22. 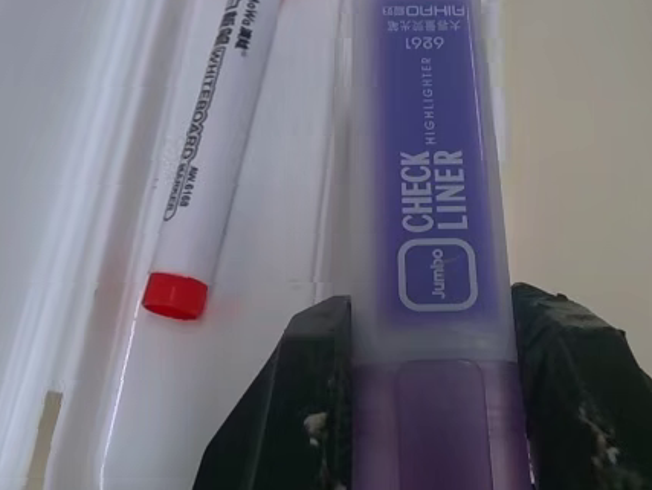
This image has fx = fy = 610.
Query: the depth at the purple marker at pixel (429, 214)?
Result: 9.7 cm.
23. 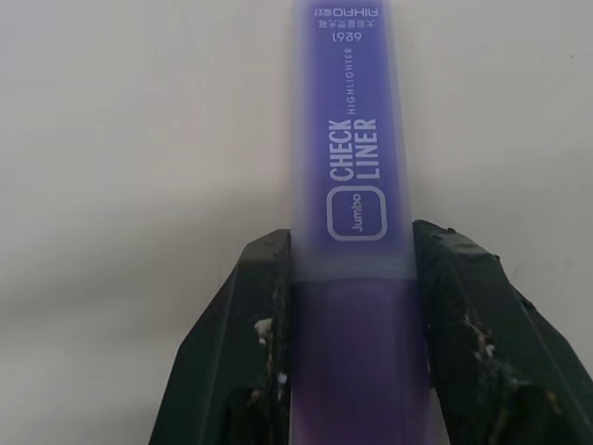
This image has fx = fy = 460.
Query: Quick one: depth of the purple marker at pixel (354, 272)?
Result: 8.5 cm.
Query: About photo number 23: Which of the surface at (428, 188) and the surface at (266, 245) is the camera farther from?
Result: The surface at (428, 188).
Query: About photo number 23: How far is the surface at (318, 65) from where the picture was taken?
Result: 10.2 cm.
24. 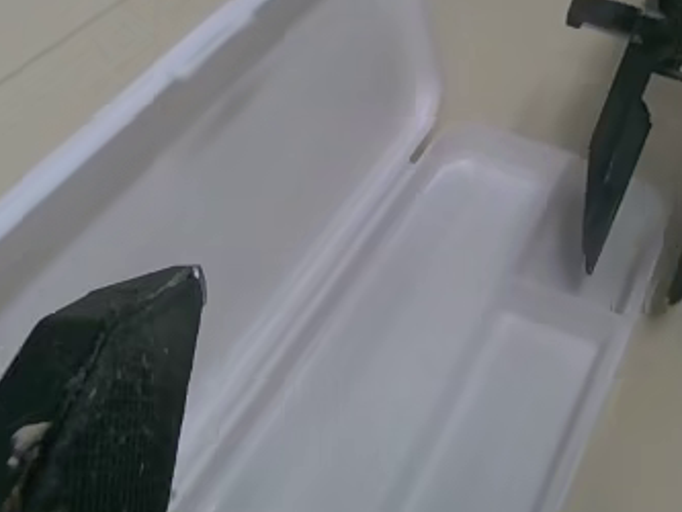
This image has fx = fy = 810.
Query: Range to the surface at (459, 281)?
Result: 26.1 cm.
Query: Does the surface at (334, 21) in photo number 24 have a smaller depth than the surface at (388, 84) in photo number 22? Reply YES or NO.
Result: NO.
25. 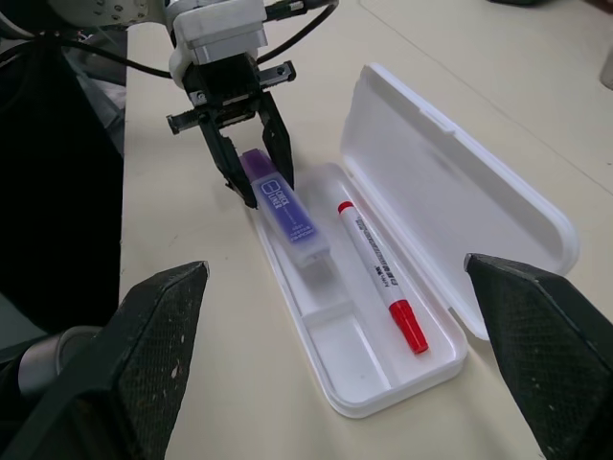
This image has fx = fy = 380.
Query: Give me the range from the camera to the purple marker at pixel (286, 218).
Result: 25.4 cm.
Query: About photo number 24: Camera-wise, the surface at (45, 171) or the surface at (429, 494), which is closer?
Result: The surface at (45, 171).
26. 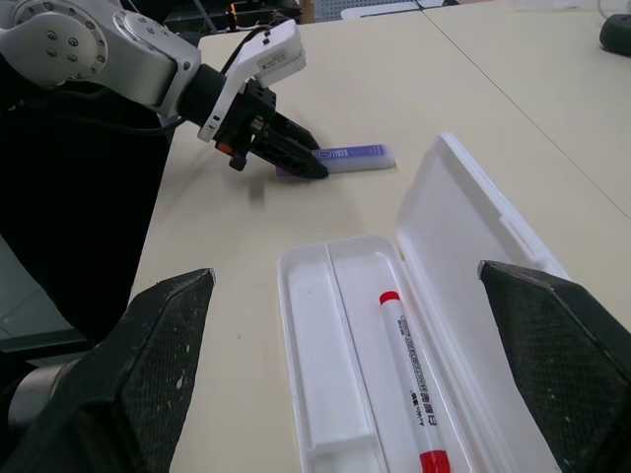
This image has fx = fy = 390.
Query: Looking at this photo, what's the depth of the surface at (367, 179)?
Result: 35.7 cm.
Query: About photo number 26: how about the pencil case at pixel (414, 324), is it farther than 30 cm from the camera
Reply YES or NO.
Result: NO.
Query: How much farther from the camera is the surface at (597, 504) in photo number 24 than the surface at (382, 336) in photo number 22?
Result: 12.5 cm.
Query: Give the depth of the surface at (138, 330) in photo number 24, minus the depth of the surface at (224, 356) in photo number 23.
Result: 2.1 cm.
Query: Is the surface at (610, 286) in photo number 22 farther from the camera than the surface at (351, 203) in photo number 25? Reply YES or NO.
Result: NO.
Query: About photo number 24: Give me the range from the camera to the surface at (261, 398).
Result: 23.3 cm.
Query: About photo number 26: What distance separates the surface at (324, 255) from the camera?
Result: 29.1 cm.
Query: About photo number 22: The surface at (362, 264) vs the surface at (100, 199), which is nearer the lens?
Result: The surface at (362, 264).
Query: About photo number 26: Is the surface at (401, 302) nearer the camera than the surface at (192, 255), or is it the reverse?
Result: The surface at (401, 302).
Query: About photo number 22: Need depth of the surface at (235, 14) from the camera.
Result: 15.8 cm.
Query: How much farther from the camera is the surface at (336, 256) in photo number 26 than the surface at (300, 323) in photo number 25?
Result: 4.5 cm.
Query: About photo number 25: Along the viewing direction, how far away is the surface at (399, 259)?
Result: 26.5 cm.
